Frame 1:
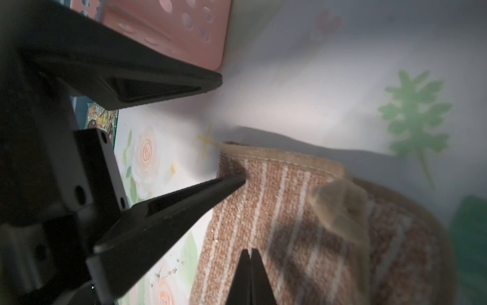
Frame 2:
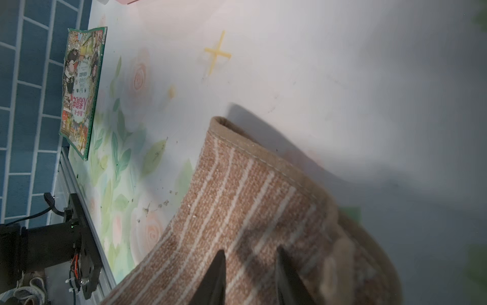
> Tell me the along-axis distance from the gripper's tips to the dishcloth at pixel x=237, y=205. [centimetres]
1.7
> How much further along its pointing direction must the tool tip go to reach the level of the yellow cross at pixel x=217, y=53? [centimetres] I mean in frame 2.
9.1
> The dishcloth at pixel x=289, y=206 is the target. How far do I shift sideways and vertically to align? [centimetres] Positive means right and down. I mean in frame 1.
(+2.6, -1.9)
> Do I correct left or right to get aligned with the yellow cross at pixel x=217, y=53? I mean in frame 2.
left
